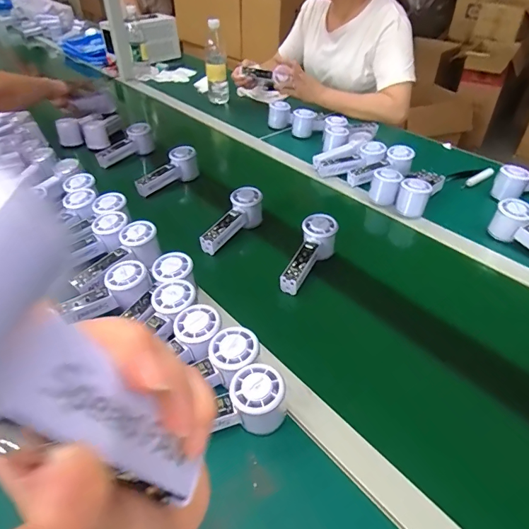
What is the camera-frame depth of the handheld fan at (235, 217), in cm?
72.7
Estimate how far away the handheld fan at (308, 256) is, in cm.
64.7
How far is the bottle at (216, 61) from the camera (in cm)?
121.9
